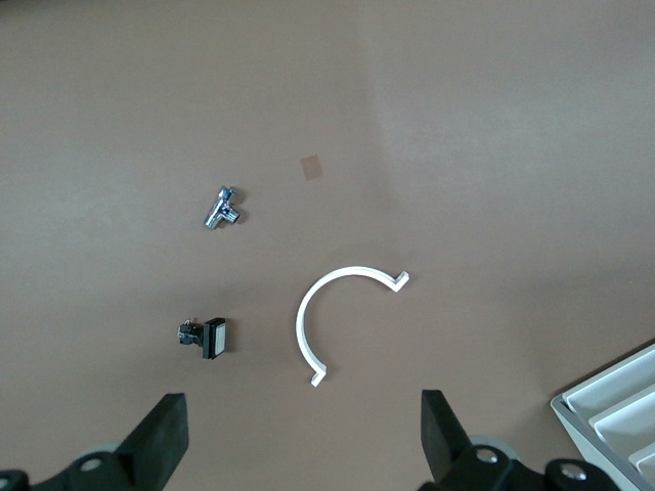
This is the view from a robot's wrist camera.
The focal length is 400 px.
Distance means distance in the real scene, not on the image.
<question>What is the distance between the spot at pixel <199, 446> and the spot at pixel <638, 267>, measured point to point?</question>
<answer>Close to 65.7 centimetres.</answer>
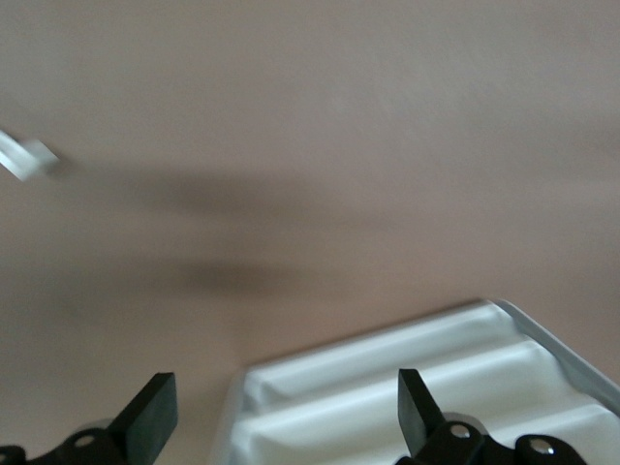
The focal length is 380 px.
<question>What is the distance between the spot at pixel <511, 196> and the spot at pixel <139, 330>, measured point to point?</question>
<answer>Close to 37.9 centimetres.</answer>
